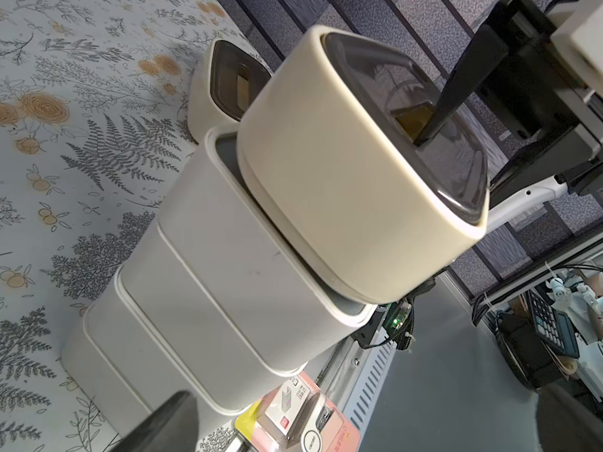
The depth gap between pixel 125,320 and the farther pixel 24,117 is 0.157 m.
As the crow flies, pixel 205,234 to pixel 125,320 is 0.098 m.
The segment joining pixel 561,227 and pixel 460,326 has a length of 0.303 m.
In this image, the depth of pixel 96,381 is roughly 0.294 m.
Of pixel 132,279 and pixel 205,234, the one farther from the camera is pixel 132,279.
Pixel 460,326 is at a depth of 0.725 m.
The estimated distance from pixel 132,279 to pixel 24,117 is 0.277 m.
